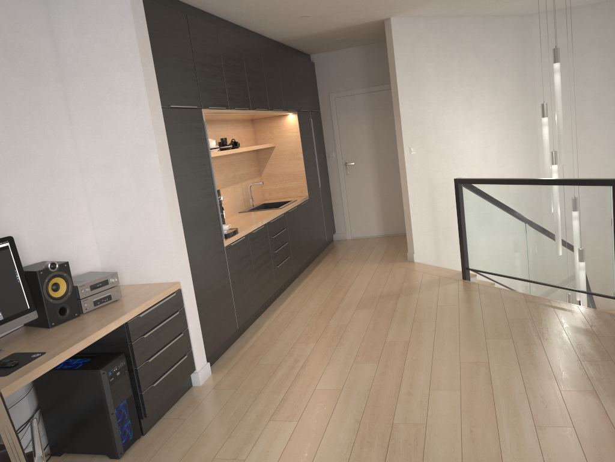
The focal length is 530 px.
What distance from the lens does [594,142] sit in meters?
6.85

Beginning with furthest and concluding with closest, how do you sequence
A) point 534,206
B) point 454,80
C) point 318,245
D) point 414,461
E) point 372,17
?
point 318,245 > point 454,80 > point 372,17 > point 534,206 > point 414,461

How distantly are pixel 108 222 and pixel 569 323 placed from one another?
3.35 metres

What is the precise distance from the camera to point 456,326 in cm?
411

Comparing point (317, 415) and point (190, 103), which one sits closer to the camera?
point (317, 415)

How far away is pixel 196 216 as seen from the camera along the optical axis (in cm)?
386

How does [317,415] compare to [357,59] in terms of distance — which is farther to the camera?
[357,59]

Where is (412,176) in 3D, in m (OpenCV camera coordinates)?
(1.19, -0.62, 6.03)

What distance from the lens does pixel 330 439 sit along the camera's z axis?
2.83 meters

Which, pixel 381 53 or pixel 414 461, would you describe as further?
pixel 381 53

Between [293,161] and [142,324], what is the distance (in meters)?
3.91

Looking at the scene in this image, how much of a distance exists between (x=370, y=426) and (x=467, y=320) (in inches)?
64.1

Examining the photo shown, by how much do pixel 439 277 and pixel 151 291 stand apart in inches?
123

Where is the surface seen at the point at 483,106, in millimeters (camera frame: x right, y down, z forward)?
(2135, -1507, 6472)

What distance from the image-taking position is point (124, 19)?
3294 millimetres

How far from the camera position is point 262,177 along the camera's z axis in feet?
22.4

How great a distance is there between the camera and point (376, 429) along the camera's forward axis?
9.41ft

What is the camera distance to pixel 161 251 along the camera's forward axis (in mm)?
3562

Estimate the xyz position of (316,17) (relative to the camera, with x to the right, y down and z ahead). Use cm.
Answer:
(8, -207, 517)

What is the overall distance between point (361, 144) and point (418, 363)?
4.59 m

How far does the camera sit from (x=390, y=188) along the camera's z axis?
7656mm

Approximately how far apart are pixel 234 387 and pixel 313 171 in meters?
3.94

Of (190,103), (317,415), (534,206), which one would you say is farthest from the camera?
(534,206)
